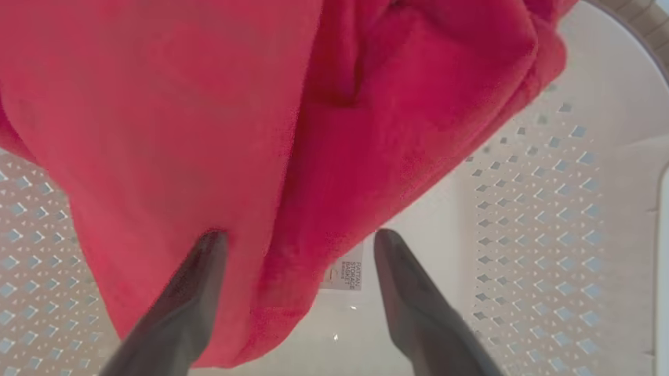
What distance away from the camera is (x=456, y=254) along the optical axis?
0.213 meters

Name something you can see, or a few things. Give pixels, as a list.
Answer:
- clothes (151, 62)

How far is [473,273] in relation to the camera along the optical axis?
20.6cm

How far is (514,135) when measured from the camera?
0.594ft

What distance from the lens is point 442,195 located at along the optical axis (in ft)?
0.723
